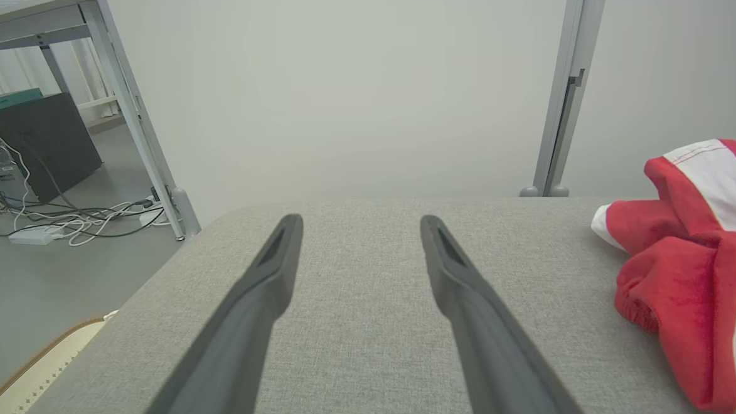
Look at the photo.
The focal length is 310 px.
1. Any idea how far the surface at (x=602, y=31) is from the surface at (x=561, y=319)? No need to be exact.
597 millimeters.
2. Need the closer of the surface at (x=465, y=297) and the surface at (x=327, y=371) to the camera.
The surface at (x=465, y=297).
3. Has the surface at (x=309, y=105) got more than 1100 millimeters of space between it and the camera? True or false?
False.
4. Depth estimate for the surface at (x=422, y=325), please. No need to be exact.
267 millimeters.
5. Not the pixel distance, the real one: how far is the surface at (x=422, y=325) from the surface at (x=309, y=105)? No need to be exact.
589 millimeters.
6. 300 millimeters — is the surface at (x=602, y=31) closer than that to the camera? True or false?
False.
